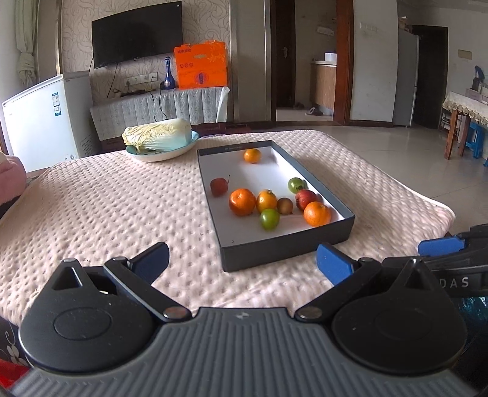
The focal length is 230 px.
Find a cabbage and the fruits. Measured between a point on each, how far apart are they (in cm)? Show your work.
Cabbage: at (156, 135), depth: about 53.9 cm
Fruits: at (268, 204), depth: about 32.2 cm
Offset across the image: about 30.4 cm
Depth offset = 53.9 - 32.2 = 21.7 cm
Distance = sqrt(offset across the image^2 + depth offset^2) = sqrt(30.4^2 + 21.7^2) = 37.4 cm
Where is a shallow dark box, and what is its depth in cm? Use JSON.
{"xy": [284, 247], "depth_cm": 25.3}
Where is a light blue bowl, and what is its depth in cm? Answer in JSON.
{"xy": [171, 154], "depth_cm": 51.6}
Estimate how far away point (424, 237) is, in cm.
25.1
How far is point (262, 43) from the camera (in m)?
1.897
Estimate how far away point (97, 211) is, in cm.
36.3
